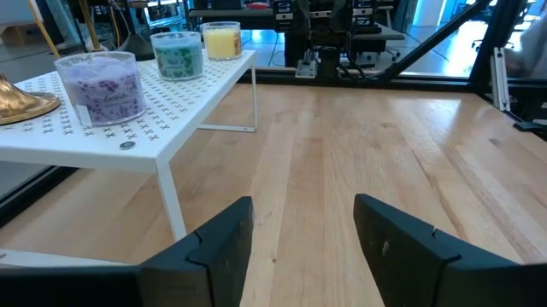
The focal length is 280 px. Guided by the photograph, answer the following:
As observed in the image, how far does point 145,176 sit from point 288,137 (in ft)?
0.760

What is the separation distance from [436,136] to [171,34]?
44.9cm

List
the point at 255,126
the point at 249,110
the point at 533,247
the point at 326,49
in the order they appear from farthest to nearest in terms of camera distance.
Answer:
the point at 326,49
the point at 249,110
the point at 255,126
the point at 533,247

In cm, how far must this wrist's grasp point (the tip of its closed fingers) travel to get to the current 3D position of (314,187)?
25.7

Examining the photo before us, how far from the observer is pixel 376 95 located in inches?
26.09

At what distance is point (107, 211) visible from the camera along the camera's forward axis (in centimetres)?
32.3

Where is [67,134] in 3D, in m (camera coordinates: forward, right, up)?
(0.191, -0.145, 0.015)

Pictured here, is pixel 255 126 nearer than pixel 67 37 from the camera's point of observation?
Yes

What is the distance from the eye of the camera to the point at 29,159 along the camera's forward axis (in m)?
0.177

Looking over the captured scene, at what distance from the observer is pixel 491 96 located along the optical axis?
0.630 m

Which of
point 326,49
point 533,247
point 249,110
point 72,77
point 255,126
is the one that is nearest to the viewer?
point 72,77

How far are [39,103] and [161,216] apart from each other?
159mm

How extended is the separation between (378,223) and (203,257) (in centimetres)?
5.3

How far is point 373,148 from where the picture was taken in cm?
44.7

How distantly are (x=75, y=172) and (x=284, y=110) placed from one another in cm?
37.8

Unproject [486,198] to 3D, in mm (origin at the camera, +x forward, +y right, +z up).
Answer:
(344, 265, -53)

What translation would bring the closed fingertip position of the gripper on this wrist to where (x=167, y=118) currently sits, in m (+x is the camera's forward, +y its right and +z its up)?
(0.104, -0.094, 0.049)

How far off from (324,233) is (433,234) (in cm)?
23.5

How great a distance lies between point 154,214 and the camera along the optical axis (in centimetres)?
32.0

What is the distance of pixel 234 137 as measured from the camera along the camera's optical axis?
478 millimetres

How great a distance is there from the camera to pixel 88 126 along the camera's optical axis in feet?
0.662

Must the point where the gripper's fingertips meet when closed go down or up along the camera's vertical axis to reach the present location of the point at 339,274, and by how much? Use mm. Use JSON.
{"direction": "down", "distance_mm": 90}

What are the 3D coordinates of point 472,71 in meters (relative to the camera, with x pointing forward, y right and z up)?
(0.666, 0.478, 0.208)

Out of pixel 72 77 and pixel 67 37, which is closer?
pixel 72 77

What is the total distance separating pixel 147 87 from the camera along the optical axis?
0.916ft

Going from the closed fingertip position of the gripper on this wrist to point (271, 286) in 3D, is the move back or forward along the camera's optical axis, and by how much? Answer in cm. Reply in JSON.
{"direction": "forward", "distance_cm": 13.3}

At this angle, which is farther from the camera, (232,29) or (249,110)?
(249,110)
